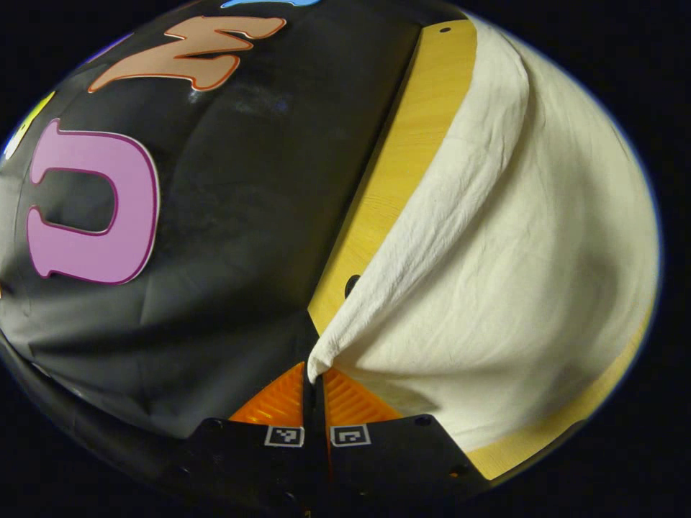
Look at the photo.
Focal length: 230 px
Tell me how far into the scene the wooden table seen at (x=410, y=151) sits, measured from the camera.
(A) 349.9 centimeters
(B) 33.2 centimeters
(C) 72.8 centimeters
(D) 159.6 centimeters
(B) 33.2 centimeters
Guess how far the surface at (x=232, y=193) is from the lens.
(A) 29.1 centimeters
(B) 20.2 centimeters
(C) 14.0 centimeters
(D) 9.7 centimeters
(A) 29.1 centimeters
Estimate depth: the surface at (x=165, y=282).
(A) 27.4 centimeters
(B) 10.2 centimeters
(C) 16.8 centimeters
(A) 27.4 centimeters
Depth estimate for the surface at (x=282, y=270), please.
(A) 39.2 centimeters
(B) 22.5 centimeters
(A) 39.2 centimeters
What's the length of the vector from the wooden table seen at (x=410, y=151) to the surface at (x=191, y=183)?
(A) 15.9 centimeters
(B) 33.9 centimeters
(B) 33.9 centimeters
